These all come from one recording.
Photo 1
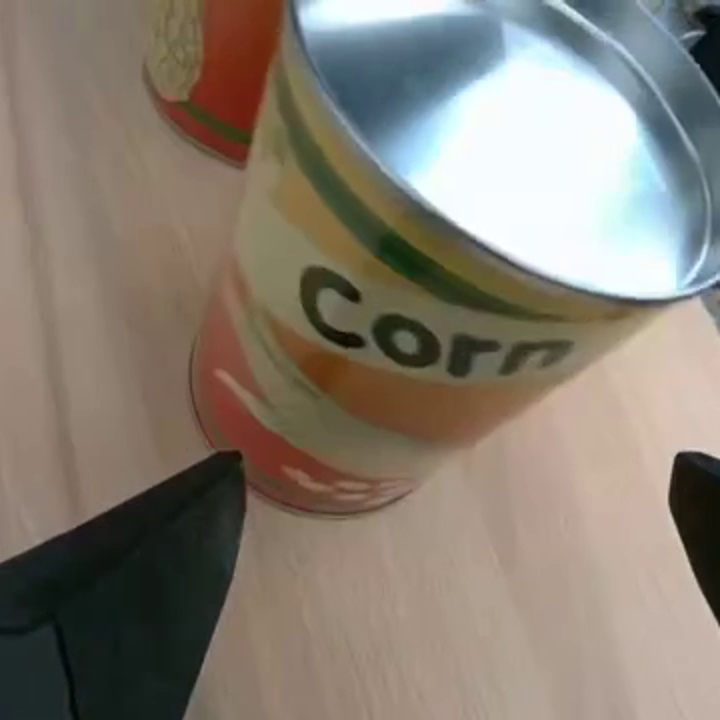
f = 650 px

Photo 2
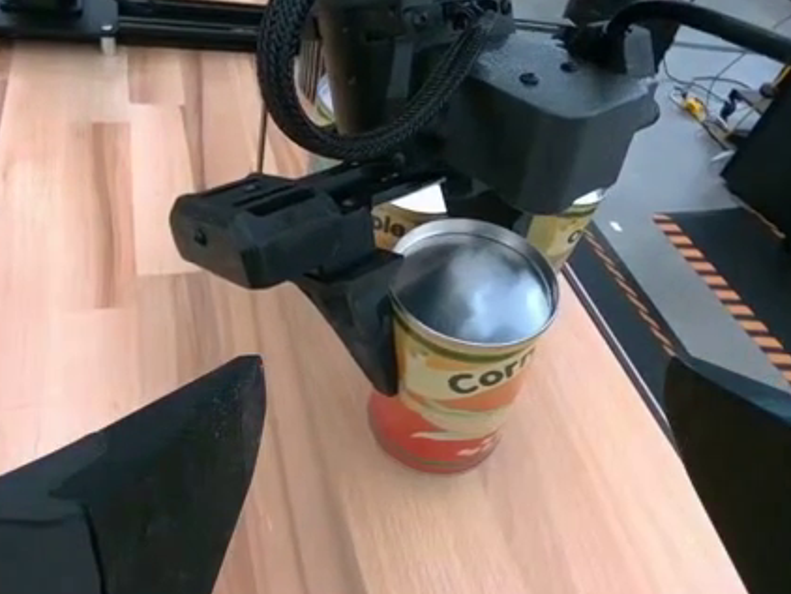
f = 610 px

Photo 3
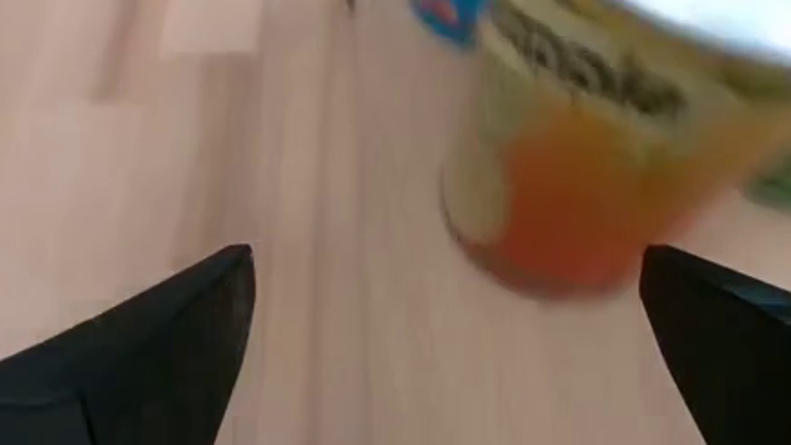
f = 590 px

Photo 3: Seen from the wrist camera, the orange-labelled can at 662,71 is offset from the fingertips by 30 mm right.
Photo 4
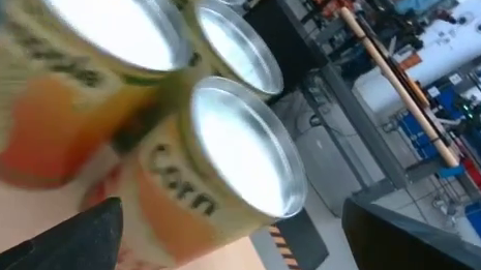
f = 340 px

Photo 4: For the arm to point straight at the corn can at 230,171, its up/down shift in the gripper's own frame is 4 mm up.
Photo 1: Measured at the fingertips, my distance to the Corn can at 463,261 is 41 mm.
